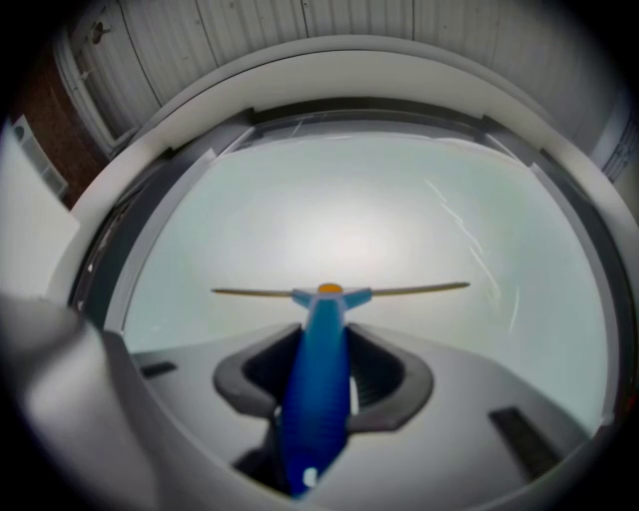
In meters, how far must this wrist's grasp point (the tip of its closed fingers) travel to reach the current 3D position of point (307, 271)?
0.106

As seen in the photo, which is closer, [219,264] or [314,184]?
[219,264]

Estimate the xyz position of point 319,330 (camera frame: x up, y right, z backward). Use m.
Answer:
(-0.055, -0.002, -0.097)

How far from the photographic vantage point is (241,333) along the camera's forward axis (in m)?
0.172

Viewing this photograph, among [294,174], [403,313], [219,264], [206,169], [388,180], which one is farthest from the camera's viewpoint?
[206,169]

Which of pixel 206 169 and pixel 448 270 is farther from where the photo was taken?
pixel 206 169

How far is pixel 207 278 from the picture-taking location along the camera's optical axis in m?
0.223

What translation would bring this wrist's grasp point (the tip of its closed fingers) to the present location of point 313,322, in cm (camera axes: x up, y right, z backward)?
(0.1, 0.0, 0.4)

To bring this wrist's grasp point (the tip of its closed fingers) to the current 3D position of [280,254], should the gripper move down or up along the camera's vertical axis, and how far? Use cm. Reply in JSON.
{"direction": "up", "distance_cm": 4.9}

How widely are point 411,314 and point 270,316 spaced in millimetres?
181

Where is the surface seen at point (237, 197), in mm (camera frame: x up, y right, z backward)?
(136, -213, -333)

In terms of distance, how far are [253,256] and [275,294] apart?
3.15 inches

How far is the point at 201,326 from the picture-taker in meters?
0.180

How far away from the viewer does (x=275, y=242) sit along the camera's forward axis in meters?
0.243

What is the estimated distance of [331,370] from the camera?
7.5cm

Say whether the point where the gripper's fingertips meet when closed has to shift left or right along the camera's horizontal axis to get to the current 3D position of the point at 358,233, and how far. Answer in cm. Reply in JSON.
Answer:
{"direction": "right", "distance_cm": 6.4}

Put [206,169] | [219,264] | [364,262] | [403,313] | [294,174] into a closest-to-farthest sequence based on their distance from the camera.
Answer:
[403,313] < [364,262] < [219,264] < [294,174] < [206,169]

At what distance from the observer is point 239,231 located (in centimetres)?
26.9

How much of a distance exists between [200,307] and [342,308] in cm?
23.4

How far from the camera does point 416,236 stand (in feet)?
0.711

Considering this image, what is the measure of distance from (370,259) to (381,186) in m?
0.175

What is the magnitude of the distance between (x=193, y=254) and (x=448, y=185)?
1.924 ft

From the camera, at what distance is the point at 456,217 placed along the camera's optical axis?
0.226 meters

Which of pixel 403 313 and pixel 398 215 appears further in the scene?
pixel 398 215

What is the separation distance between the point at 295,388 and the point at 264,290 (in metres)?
0.151

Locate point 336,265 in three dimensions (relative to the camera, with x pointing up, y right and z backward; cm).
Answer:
(-2.0, 2.0, -20.8)

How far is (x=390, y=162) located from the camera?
1.088 ft
